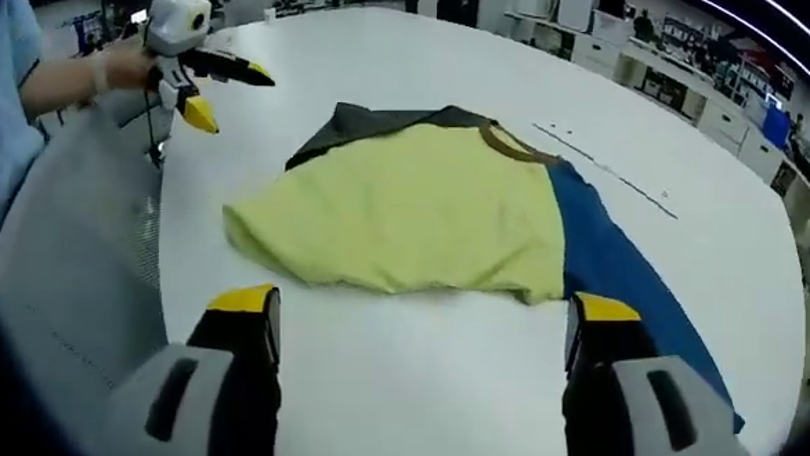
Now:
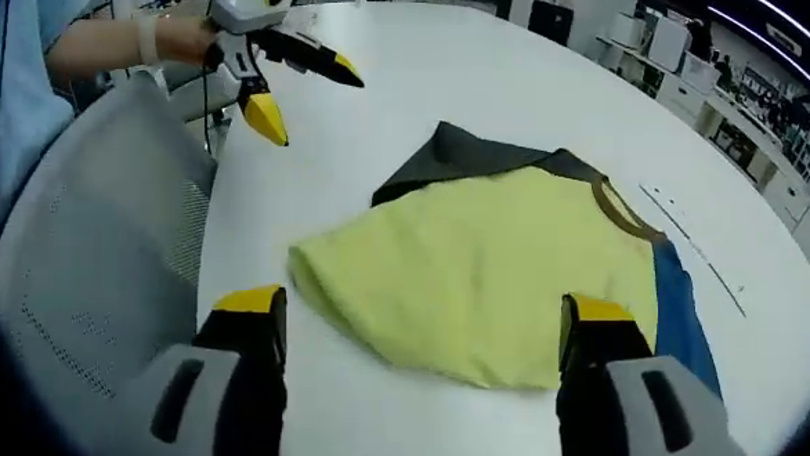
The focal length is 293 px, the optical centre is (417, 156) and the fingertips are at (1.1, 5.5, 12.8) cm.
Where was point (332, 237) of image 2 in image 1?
[256, 196]
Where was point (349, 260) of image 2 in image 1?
[269, 208]
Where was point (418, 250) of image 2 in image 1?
[326, 199]
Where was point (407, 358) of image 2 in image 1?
[323, 278]
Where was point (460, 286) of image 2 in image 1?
[366, 221]
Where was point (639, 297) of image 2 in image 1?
[537, 210]
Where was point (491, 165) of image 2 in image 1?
[381, 127]
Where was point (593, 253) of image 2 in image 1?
[487, 181]
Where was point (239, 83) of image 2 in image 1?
[177, 91]
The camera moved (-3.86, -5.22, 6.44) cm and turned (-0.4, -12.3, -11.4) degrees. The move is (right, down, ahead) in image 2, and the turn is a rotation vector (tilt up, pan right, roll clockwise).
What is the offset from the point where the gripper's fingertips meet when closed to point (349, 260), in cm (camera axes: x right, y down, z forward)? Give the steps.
Match in image 1: (269, 208)
Lens distortion: noticeable, but triangulation still works here
Without the rotation = (269, 208) rotated by (0.4, 12.3, 11.4) degrees = (335, 180)
Shift in y = 180 - 260 = -80 px
Pixels from centre = 180 - 156 = 24 px
Depth = (focal length · move down - pixels from centre · move ahead) / shift = (293 · (-5.22) - 24 · 6.44) / (-80) = (-1529.46 - 154.56) / (-80) = -1684.02 / (-80) = 21.1 cm
Right of the camera ≈ -5.3 cm
Down from the camera ≈ 8.0 cm
From the fingertips = (right, down, depth) - fingertips = (-5.3, 8.0, 21.1) - (1.1, 5.5, 12.8) = (-6.4, 2.5, 8.3) cm
Would the fingertips close on that exact spot? no
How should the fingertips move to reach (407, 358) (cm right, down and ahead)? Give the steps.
Match in image 1: (323, 278)
Lens distortion: too large to triangulate
Depth ≈ 16.1 cm
Right of the camera ≈ -0.7 cm
Down from the camera ≈ 13.5 cm
From the fingertips = (right, down, depth) - fingertips = (-0.7, 13.5, 16.1) - (1.1, 5.5, 12.8) = (-1.8, 8.0, 3.3) cm
Would the fingertips close on that exact spot? no
